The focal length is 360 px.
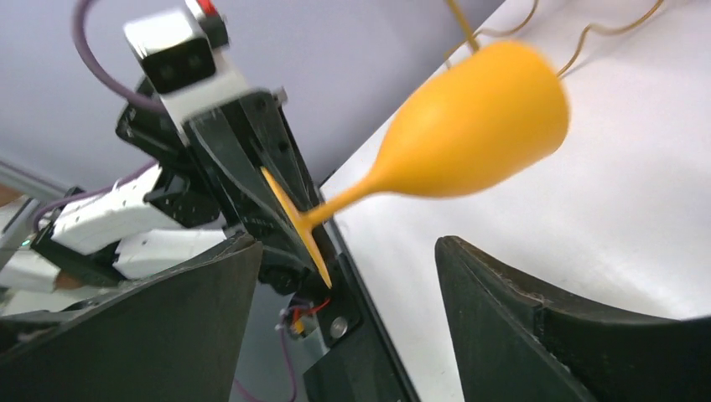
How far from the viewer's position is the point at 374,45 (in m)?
0.689

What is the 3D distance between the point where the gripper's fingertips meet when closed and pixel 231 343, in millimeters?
56

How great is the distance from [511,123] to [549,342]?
152mm

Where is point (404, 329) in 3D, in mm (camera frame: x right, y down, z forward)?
(64, 162, 448)

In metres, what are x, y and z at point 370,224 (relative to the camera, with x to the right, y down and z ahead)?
(0.029, 0.042, 0.593)

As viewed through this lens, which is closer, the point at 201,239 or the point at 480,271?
the point at 480,271

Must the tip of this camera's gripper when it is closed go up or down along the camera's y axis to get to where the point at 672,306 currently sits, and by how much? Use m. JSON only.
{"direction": "down", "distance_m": 0.069}

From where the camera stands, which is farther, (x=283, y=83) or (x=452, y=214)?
(x=283, y=83)

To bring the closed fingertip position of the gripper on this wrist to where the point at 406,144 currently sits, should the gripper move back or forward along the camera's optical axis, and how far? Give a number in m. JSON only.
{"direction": "forward", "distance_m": 0.053}

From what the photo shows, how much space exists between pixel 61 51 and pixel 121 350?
25.92 inches

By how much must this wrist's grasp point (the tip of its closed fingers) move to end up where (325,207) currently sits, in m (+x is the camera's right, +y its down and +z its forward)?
(-0.013, -0.014, 0.056)

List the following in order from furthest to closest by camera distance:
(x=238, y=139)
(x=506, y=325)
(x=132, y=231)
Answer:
(x=132, y=231) → (x=238, y=139) → (x=506, y=325)

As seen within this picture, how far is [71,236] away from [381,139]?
1.644 ft

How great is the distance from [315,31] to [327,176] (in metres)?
0.299

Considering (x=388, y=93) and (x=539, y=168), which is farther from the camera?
(x=388, y=93)

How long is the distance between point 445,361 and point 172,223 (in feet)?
1.113

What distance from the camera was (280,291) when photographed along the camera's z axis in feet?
1.661

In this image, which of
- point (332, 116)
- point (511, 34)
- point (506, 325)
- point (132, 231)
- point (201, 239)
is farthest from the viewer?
point (332, 116)

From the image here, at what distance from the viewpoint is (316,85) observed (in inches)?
27.43

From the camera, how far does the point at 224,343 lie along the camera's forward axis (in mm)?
114

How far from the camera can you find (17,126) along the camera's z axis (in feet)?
1.863

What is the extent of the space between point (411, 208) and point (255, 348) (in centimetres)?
36.3

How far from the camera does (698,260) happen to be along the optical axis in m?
0.295

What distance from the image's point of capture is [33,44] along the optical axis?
51.6cm

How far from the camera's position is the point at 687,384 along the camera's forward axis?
1.73 inches

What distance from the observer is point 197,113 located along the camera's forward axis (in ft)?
0.765

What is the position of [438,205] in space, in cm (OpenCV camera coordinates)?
(12.3, 0.9, 51.6)
